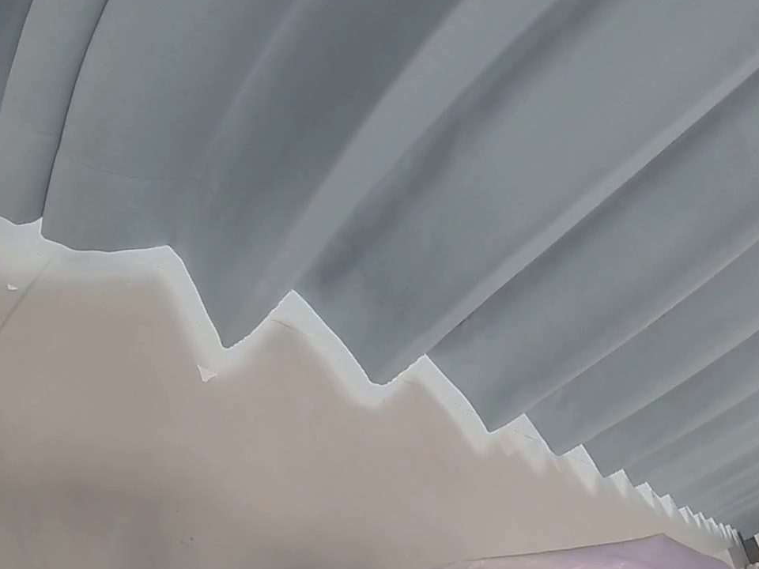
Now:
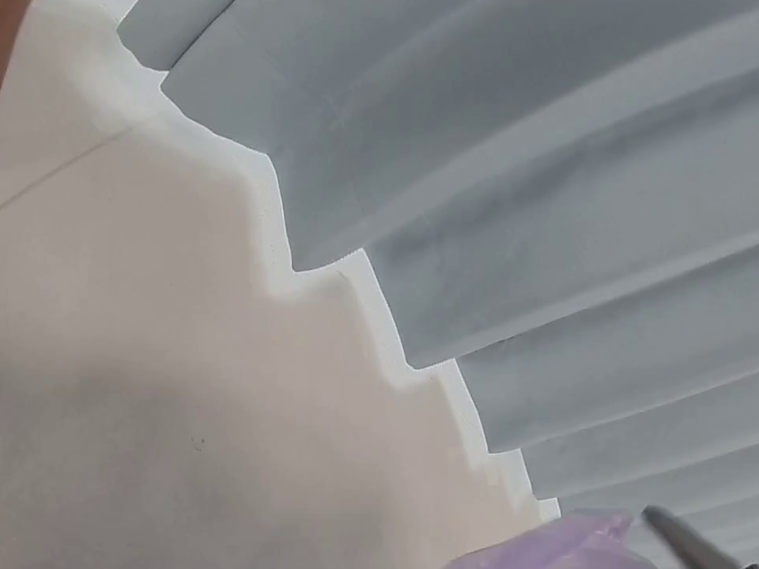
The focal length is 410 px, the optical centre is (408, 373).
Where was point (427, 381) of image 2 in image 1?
[404, 387]
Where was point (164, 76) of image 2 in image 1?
[39, 224]
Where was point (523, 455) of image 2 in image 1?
[530, 419]
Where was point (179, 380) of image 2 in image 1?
[155, 492]
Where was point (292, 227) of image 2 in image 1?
[209, 306]
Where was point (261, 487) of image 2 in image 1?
[262, 556]
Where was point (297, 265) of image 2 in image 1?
[225, 341]
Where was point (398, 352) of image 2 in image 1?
[361, 375]
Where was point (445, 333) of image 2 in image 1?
[396, 342]
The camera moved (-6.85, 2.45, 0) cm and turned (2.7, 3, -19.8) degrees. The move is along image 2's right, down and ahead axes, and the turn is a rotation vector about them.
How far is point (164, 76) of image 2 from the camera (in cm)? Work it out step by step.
In image 1: (39, 224)
Lens distortion: too large to triangulate
Depth by eye: about 25.7 cm
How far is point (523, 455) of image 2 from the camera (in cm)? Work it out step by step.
In image 1: (530, 419)
Lens distortion: small
With the camera's turn undone = (530, 419) rotated by (-2.7, -3, 19.8) degrees = (482, 473)
Disparity in x = 482 - 523 = -41 px
Pixels from centre = 482 - 408 = 74 px
Depth = (focal length * move right - pixels from centre * move ahead) / disparity = (410 * (-6.85) - 74 * 0) / (-41) = (-2808.5 - 0) / (-41) = -2808.5 / (-41) = 68.5 cm
